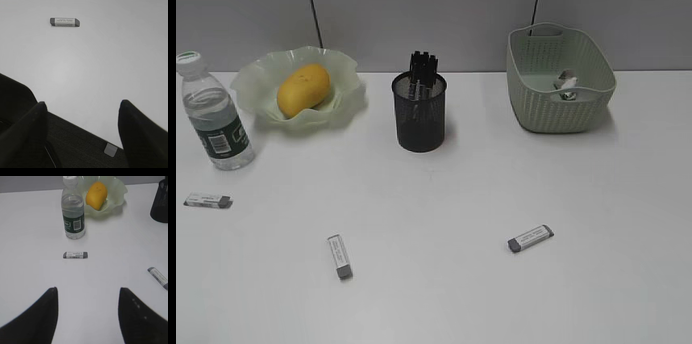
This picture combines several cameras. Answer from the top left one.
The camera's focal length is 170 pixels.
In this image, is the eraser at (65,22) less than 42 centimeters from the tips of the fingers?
yes
